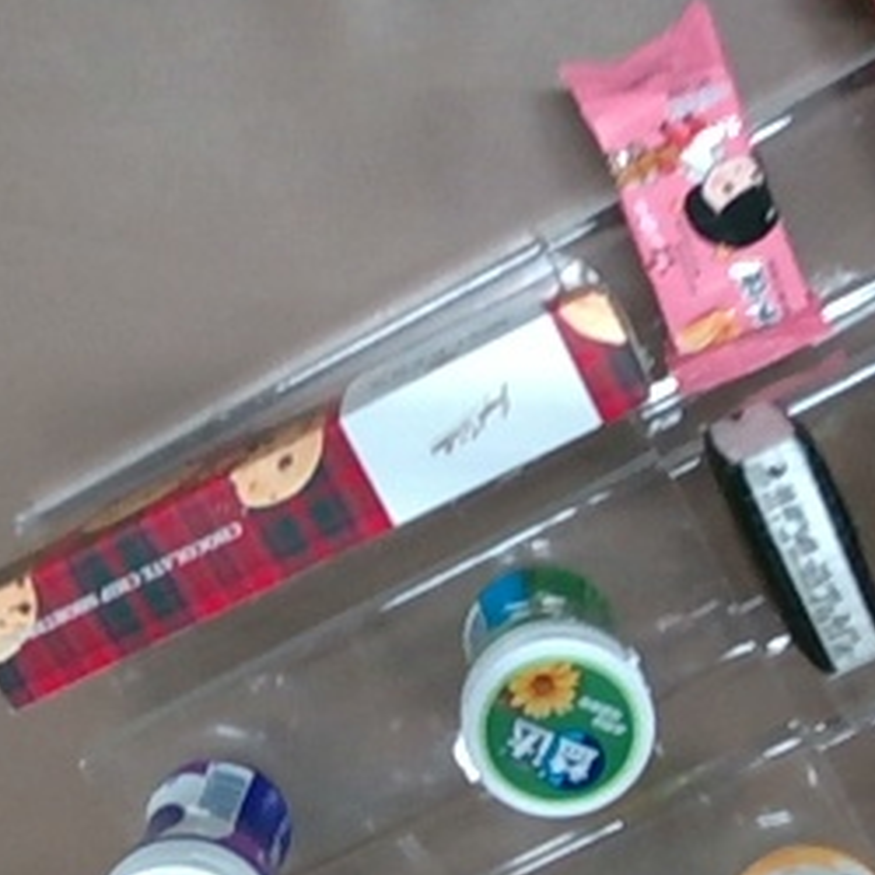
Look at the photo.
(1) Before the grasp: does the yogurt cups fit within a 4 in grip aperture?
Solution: yes
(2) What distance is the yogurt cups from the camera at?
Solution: around 15.0 in
